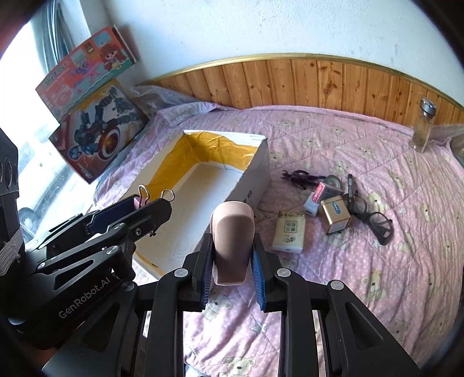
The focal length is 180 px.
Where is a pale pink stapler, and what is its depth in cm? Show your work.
Position in the image: (232, 219)
Edge pixels: (214, 243), (252, 243)
Size in pixels = 252 − 214 = 38 px
True size ≈ 2.3 cm
Depth = focal length × true size / size in pixels = 180 × 2.3 / 38 = 10.9 cm
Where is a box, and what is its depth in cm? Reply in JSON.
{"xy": [208, 168], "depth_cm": 49.4}
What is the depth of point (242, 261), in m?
0.108
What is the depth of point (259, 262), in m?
0.087
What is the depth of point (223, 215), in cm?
10.0
